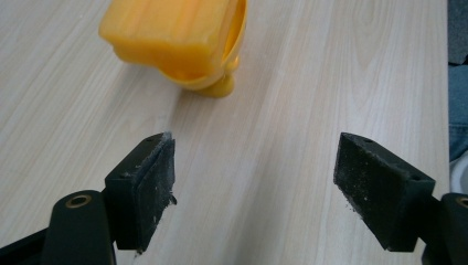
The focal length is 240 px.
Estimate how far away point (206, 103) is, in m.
0.212
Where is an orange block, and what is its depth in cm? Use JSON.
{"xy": [177, 38], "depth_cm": 13.2}
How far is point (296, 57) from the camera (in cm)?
22.4
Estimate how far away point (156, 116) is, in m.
0.210
